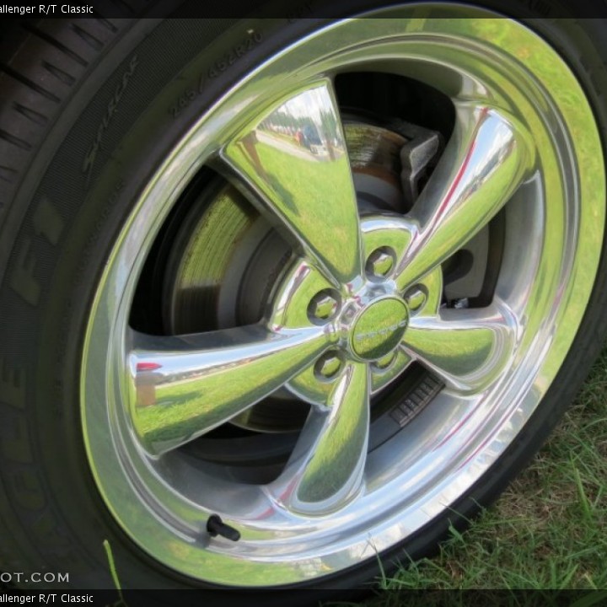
For this image, determine the depth of the polished wheel spoke near (304, 178). Measure in inches. Format: JSON
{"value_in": 41.2}

How far does the camera sit from the chrome alloy wheel near (351, 304) (inches)? Format: JSON
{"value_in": 44.5}

For this image, determine the depth of the wheel center cap near (378, 328). Measure in inches. Format: JSON
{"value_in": 45.5}

